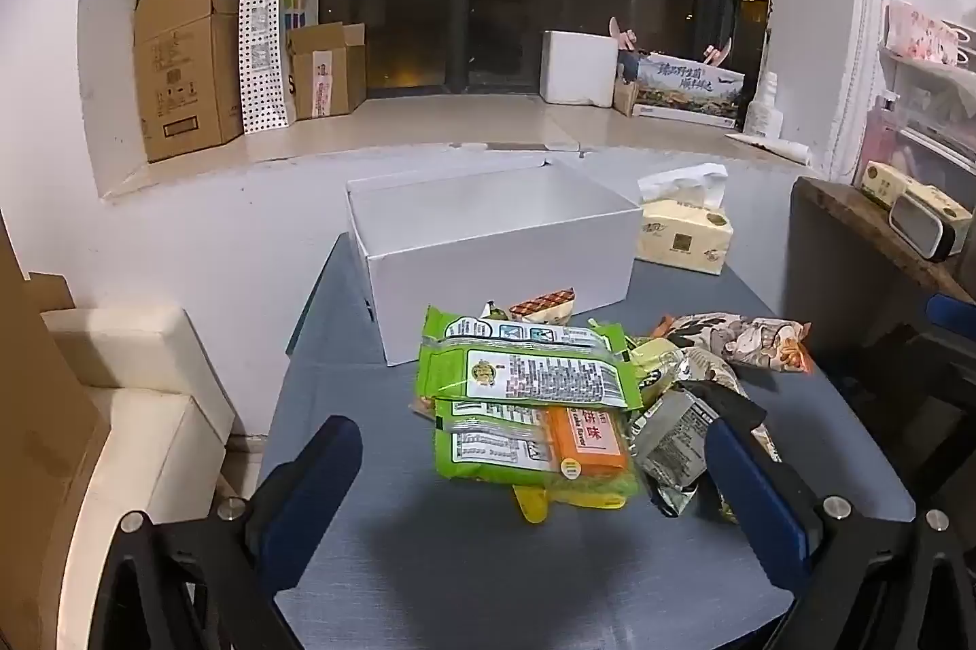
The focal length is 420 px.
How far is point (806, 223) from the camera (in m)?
0.773
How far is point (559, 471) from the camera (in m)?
0.247
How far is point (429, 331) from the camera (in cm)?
28.7
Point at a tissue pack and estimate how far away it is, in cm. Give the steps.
Position in the image: (681, 236)
Opposite edges: (678, 267), (691, 205)
Span in the image = √((691 - 678)² + (267 - 205)²) = 63 px
Physical span ≈ 8.8 cm
Depth = focal length × physical span / span in the image = 420 × 8.8 / 63 = 58.7 cm
